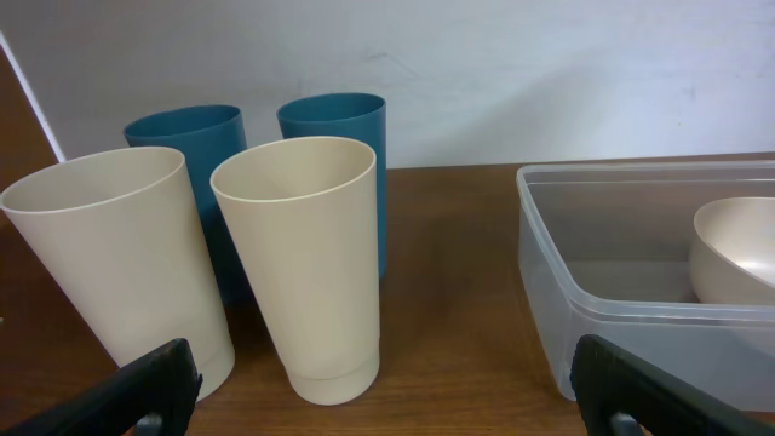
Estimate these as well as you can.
Distance of the bowl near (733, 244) from the lens? 342 mm.
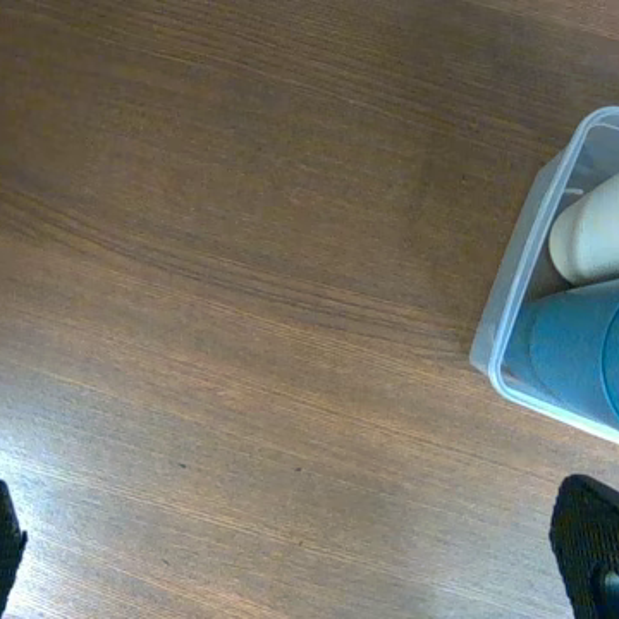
Distance of the container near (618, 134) from the lens? 330 mm.
